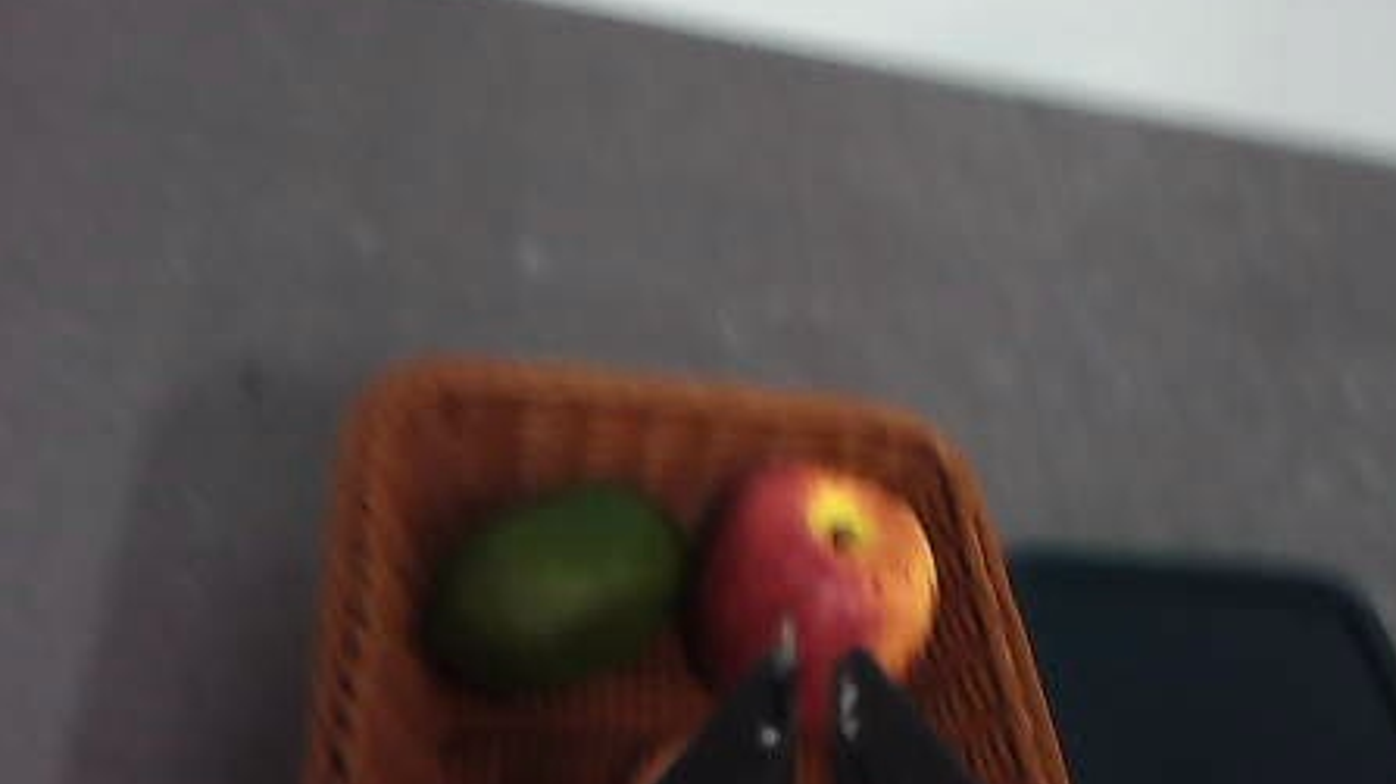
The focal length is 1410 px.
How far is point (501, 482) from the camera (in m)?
0.447
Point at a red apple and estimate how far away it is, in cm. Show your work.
Position in the image: (819, 548)
Edges: (706, 558), (927, 637)
Size in pixels = √((927 - 706)² + (637 - 558)²) = 235 px
Real size ≈ 6.8 cm
Depth = focal length × real size / size in pixels = 1410 × 6.8 / 235 = 40.8 cm
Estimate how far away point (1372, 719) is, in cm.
53.2
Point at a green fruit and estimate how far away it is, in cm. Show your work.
Position in the image: (560, 591)
Edges: (426, 636), (682, 546)
Size in pixels = √((682 - 426)² + (636 - 546)²) = 271 px
Real size ≈ 7.5 cm
Depth = focal length × real size / size in pixels = 1410 × 7.5 / 271 = 39.0 cm
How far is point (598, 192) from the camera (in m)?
0.612
